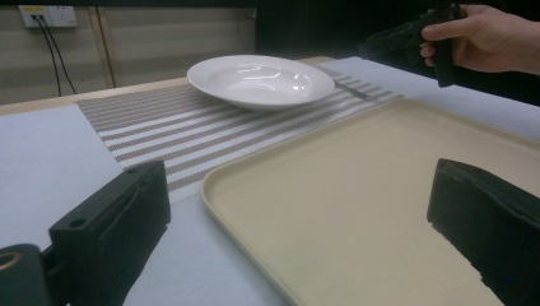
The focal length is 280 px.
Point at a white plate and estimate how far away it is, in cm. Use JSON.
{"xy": [262, 83], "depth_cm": 45.5}
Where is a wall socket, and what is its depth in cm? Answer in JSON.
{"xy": [59, 15], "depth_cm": 110.3}
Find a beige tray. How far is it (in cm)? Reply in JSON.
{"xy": [317, 203], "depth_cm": 23.1}
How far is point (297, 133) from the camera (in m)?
0.336
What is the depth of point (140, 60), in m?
1.393
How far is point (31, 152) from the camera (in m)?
0.264
